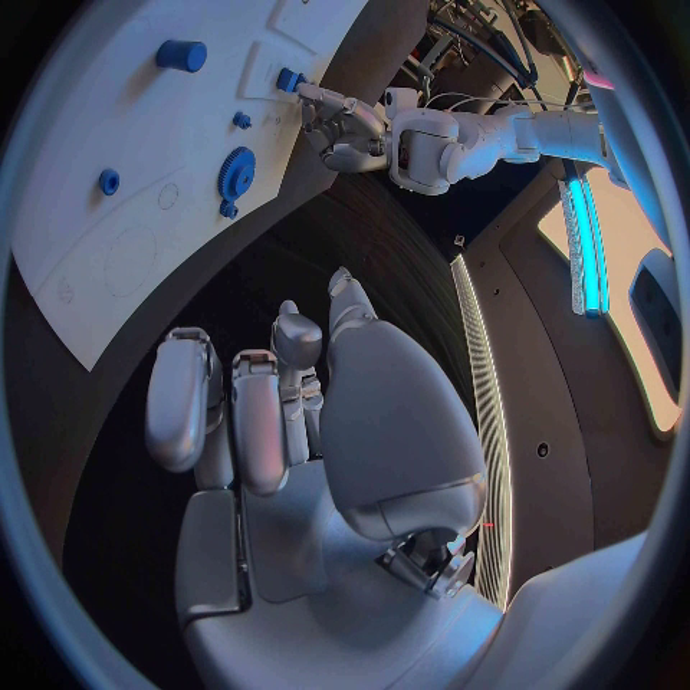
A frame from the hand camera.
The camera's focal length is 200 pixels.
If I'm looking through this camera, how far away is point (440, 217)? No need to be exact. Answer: Around 2.51 meters.
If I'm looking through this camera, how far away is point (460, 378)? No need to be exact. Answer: Around 1.25 meters.
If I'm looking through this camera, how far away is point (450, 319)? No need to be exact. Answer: Around 1.59 meters.
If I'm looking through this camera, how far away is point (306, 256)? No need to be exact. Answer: Around 0.74 meters.
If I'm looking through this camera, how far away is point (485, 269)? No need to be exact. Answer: Around 1.95 meters.
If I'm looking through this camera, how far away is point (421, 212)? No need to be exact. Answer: Around 2.56 meters.
